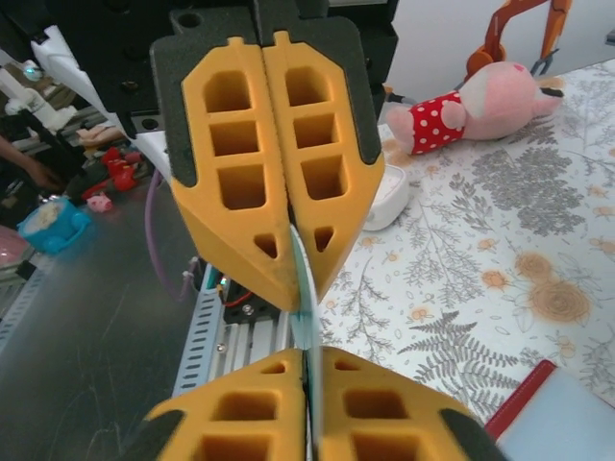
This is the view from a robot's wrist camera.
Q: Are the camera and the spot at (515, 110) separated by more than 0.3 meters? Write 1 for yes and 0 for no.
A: 1
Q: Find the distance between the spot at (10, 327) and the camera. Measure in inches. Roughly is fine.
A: 24 inches
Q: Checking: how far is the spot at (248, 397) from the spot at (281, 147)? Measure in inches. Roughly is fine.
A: 2 inches
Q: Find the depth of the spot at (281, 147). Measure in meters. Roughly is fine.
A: 0.09 meters
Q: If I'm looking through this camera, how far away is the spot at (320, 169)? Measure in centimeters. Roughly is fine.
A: 10 centimeters
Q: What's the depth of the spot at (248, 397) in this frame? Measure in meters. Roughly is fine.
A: 0.07 meters
